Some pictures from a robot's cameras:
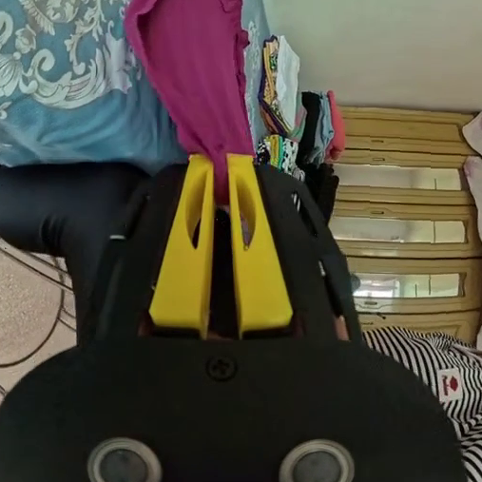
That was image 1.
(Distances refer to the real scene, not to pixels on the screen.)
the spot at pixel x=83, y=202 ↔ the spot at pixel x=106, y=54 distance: 0.23 m
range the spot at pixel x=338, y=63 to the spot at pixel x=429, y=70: 0.83 m
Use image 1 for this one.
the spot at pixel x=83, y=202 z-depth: 0.38 m
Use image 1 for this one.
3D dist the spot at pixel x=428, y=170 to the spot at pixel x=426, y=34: 1.33 m
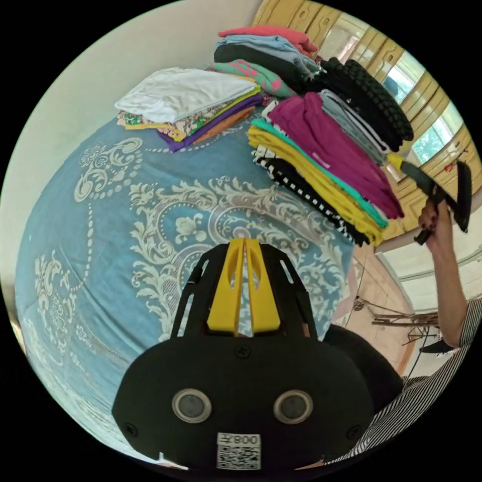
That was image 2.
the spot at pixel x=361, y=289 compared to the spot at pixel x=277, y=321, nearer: The spot at pixel x=277, y=321
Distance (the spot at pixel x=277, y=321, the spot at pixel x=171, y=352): 0.05 m
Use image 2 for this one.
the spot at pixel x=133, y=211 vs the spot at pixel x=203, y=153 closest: The spot at pixel x=133, y=211
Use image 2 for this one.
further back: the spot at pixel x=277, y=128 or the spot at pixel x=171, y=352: The spot at pixel x=277, y=128
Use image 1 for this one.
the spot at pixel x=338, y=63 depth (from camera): 1.77 m
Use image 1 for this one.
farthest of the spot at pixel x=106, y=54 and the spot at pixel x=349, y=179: The spot at pixel x=349, y=179
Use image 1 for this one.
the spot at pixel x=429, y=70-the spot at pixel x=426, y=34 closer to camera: The spot at pixel x=426, y=34
